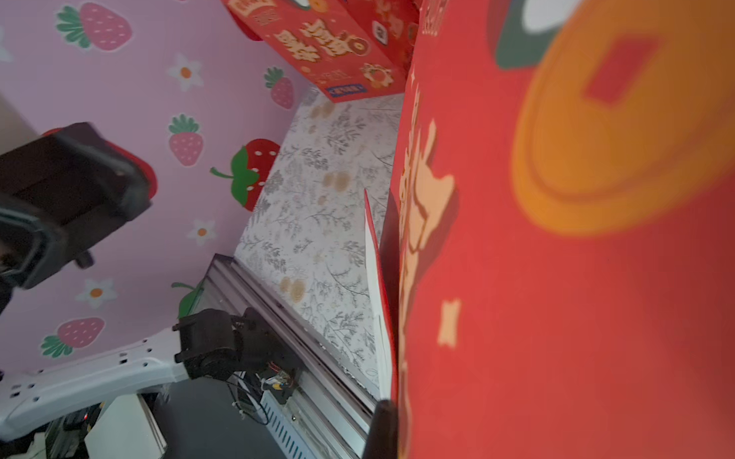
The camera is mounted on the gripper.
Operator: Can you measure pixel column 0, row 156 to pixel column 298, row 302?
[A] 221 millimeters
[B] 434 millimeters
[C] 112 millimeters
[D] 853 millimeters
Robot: B
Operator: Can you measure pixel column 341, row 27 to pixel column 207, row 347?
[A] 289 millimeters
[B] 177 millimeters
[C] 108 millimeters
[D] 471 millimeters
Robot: D
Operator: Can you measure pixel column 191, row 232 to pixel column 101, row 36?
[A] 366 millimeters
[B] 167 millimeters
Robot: A
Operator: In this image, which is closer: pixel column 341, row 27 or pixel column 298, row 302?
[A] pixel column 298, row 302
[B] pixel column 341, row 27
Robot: B
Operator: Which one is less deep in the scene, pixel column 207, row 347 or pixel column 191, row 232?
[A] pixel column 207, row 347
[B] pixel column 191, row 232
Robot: A
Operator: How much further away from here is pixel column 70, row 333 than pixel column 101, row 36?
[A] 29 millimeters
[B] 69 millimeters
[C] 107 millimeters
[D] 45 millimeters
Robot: C
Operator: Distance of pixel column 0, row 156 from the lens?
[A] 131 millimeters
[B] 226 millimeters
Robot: B
